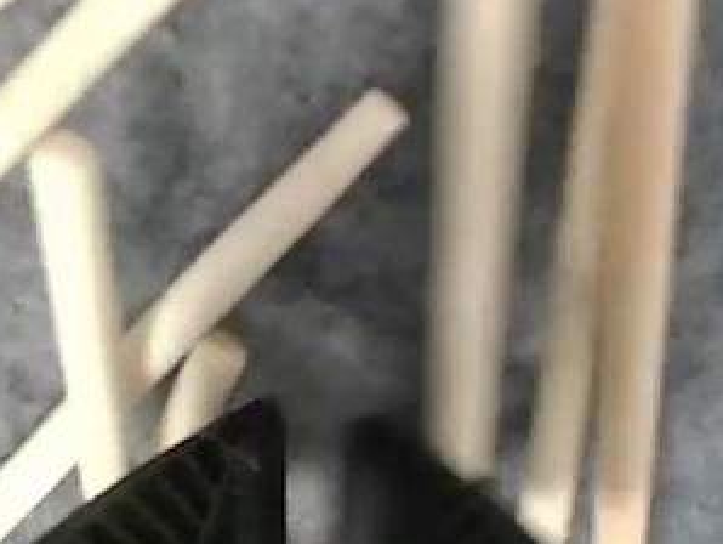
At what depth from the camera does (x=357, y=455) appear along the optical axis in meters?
0.12

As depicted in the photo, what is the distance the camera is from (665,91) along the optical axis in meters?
0.10

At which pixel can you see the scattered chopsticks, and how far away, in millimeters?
(498, 44), 100 millimeters

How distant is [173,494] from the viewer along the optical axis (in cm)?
10.7

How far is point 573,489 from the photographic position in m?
0.13

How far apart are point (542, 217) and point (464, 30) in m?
0.02

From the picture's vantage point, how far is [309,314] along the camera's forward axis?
0.380 feet

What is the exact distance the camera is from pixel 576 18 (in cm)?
10.0

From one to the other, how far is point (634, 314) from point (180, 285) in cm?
4.7

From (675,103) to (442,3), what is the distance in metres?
0.02

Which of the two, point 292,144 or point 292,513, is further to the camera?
point 292,513

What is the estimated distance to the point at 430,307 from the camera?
0.382 feet

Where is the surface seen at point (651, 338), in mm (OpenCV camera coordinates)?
(31, 7, 117)

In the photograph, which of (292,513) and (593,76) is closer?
(593,76)

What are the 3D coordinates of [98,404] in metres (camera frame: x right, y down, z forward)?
(-0.027, 0.013, 0.112)

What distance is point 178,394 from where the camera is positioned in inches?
4.62

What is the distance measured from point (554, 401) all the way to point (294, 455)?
0.03 meters
